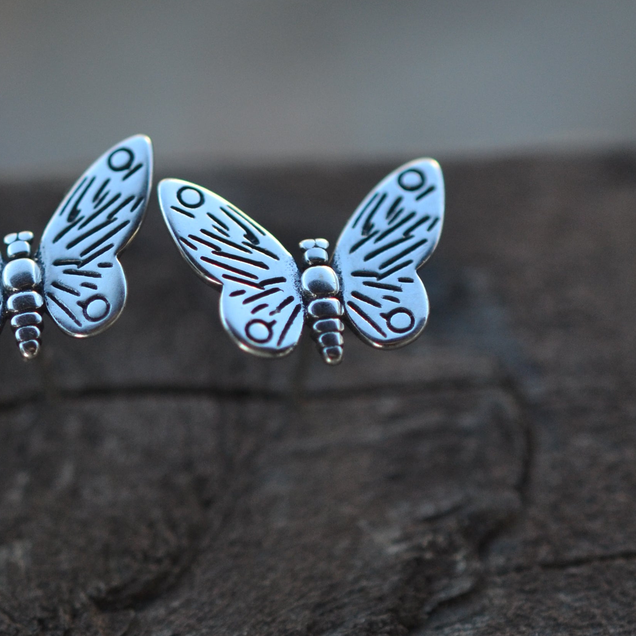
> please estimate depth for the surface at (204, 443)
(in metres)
0.080
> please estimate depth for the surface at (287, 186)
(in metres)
0.094
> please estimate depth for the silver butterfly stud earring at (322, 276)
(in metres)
0.081
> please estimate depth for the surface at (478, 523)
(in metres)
0.075
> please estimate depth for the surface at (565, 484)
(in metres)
0.077
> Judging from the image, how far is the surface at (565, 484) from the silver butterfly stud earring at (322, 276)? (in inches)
0.6
